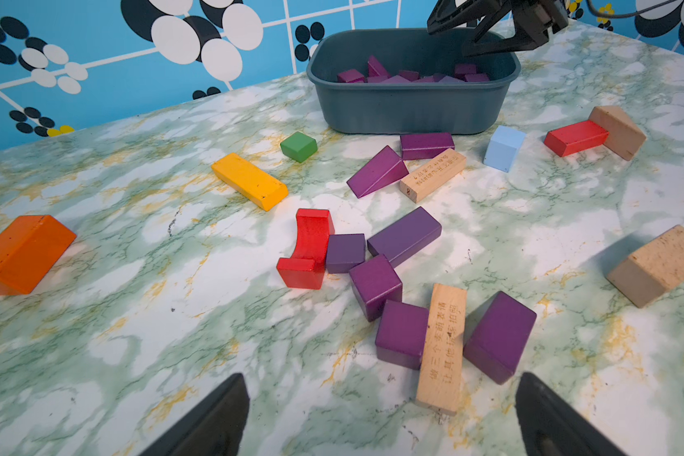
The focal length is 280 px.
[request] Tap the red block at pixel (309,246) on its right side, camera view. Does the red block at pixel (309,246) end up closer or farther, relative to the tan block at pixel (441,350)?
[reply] Farther
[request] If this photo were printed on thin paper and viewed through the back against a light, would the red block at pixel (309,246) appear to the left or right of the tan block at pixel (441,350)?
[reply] Right
